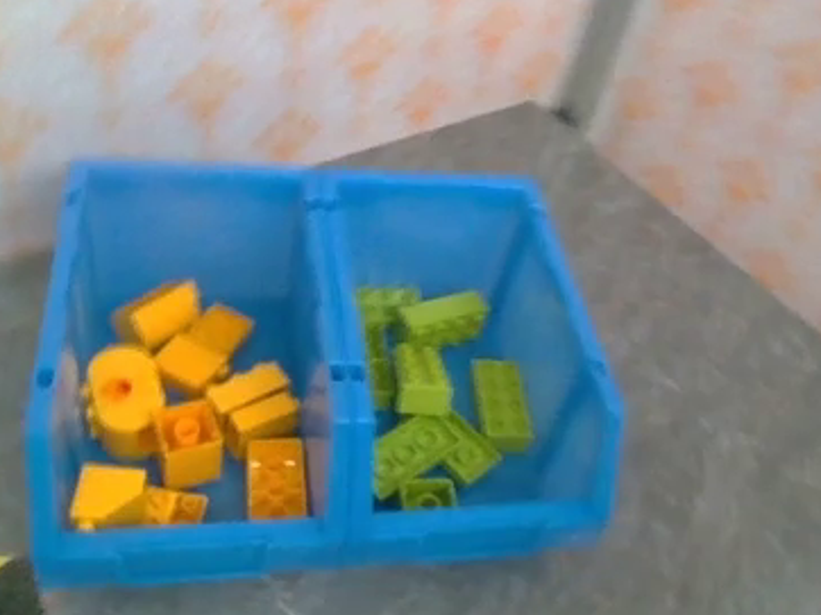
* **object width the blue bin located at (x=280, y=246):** 30.3 centimeters.
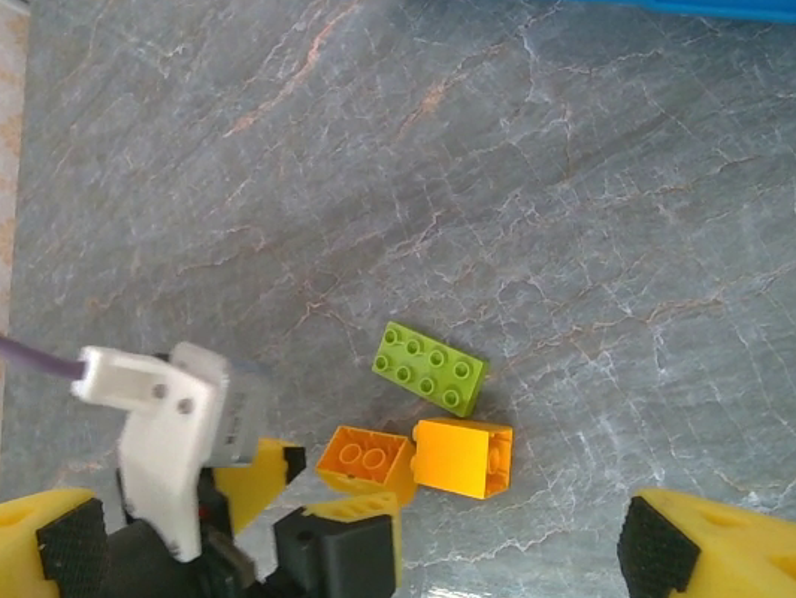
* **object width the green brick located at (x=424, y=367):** 3.1 centimeters.
